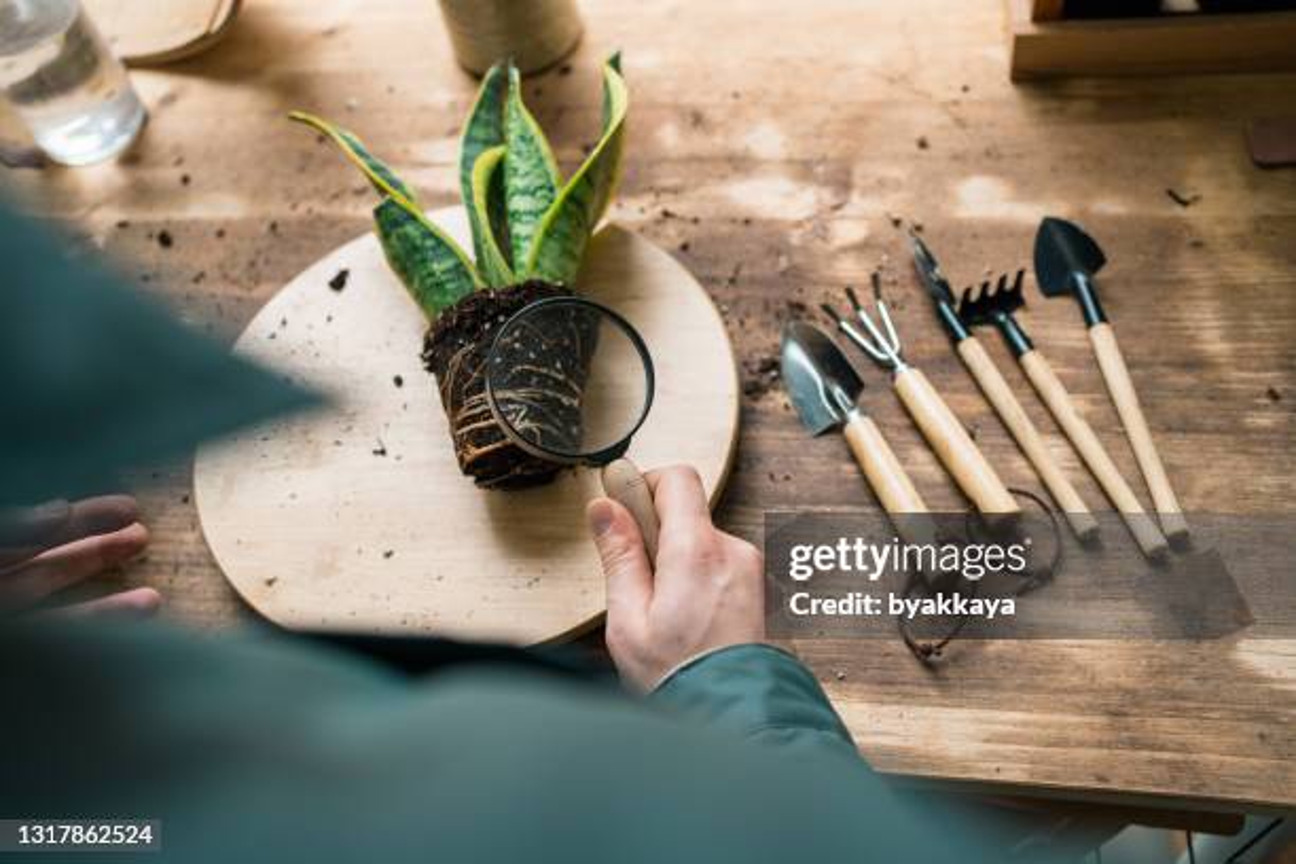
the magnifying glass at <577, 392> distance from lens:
96 cm
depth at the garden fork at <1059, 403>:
96 cm
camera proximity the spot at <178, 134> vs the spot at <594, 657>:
the spot at <594, 657>
